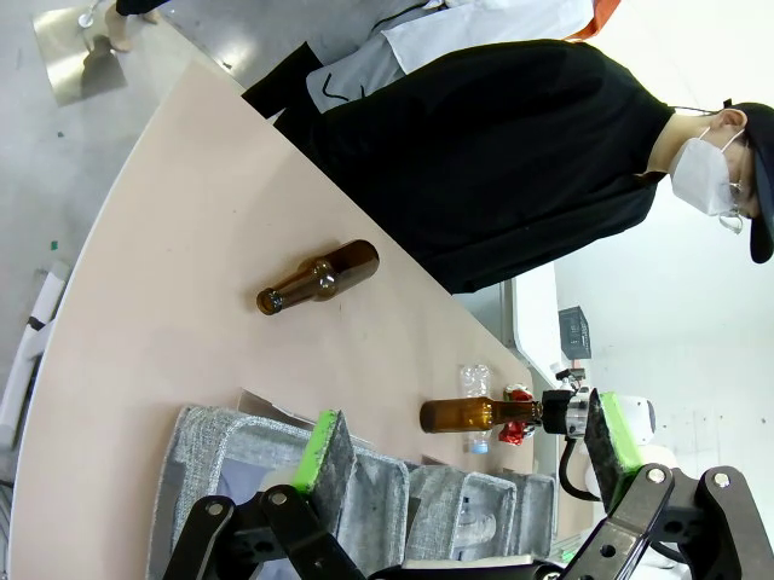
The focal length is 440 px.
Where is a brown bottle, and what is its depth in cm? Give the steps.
Pixel: (323, 277)
Edge pixels: (309, 259), (326, 300)
Apparent size = sqrt((326 - 309)^2 + (300 - 259)^2) = 44 px
Real size: about 5.1 cm
Depth = focal length * real size / apparent size = 440 * 5.1 / 44 = 51.0 cm
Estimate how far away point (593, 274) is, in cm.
301.4
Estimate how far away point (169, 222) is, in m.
0.377
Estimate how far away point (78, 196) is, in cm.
100.5
